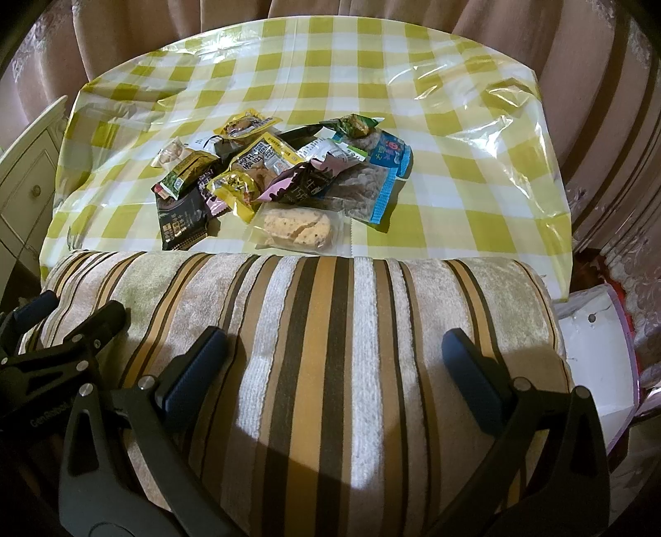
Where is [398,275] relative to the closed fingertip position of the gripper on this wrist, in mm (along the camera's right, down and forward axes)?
(35, -27, 10)

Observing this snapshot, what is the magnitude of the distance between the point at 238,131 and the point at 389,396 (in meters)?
0.328

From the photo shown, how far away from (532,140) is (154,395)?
435mm

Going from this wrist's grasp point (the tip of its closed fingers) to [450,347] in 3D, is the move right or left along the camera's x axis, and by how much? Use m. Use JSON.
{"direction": "right", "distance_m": 0.048}

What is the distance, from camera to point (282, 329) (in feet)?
0.365

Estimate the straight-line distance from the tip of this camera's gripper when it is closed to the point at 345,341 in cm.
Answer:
2.3

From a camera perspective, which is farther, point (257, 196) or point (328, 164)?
point (257, 196)

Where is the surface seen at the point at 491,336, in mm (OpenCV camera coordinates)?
(81, 40, 108)

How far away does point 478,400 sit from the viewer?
0.222ft

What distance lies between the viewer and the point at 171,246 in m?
0.213

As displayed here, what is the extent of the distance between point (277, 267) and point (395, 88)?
453mm

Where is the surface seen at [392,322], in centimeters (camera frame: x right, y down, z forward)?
(2.7, 3.1, 11.5)

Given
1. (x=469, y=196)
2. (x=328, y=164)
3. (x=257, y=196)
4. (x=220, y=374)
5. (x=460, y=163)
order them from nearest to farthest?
(x=220, y=374) → (x=328, y=164) → (x=257, y=196) → (x=469, y=196) → (x=460, y=163)

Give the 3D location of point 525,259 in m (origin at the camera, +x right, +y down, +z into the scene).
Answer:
(0.209, 0.002, 0.221)

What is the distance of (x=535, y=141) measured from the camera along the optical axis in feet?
0.791

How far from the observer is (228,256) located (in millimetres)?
155

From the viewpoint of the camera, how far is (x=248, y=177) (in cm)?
23.6

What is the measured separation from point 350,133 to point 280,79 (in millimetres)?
306

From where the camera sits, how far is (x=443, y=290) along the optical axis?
0.131 m

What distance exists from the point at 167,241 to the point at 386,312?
215mm

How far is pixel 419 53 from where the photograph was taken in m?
0.398

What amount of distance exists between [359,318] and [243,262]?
0.077m

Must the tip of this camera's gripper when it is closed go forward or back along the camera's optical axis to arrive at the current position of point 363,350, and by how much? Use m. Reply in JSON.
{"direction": "back", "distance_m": 0.025}

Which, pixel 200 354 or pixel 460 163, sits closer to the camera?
pixel 200 354

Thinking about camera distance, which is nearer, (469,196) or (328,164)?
(328,164)

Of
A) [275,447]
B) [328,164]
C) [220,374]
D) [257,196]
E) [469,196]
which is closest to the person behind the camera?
[275,447]

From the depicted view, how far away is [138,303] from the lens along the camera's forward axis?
0.120m
